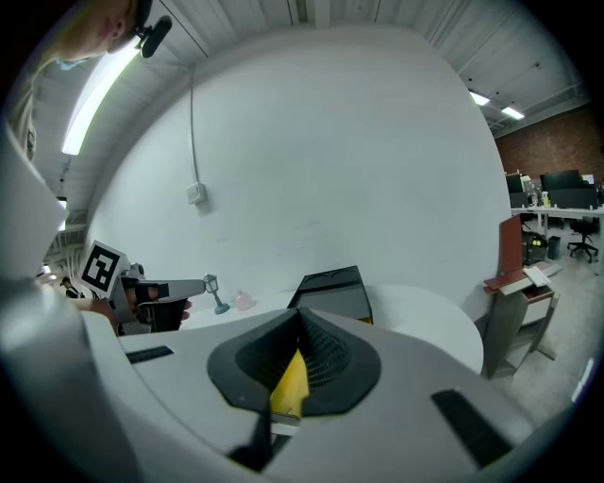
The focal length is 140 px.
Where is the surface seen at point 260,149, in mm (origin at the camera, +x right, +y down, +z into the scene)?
(-190, -403, 561)

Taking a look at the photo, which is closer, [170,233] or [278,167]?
[278,167]

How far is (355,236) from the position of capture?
0.571 m

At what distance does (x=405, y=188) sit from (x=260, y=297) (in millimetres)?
821

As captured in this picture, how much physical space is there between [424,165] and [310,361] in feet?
2.677

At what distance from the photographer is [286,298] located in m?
0.561

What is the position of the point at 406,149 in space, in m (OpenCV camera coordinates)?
(0.466, -0.409, 0.498)

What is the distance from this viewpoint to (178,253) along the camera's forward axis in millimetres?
673

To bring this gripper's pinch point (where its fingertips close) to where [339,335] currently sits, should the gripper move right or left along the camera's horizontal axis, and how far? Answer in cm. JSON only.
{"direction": "right", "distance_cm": 2.6}

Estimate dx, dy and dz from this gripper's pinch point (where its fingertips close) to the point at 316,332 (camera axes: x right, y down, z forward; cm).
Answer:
(1.5, 0.5, -2.7)

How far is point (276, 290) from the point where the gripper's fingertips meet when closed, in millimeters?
570

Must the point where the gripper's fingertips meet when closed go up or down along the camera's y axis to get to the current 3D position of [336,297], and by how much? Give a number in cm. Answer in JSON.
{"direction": "down", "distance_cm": 10.2}

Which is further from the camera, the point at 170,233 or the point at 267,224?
the point at 170,233

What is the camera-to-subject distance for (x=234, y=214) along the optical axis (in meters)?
0.609

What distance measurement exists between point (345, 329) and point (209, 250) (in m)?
0.760

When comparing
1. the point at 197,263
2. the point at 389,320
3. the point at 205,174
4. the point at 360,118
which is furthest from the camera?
the point at 197,263

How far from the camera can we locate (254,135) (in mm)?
554

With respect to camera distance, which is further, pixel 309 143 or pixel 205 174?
pixel 205 174

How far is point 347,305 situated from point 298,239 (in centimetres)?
34.8

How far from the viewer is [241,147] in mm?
567

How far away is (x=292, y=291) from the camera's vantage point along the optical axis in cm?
61.2

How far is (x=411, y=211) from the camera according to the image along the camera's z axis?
21.01 inches

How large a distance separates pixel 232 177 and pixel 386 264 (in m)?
0.799

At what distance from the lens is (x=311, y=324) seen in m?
0.085

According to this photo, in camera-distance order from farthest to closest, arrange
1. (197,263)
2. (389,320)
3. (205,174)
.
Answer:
(197,263) → (205,174) → (389,320)

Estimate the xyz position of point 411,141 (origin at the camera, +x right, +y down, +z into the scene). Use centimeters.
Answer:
(50.5, -45.5, 48.9)

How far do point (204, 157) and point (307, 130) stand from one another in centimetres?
53.5
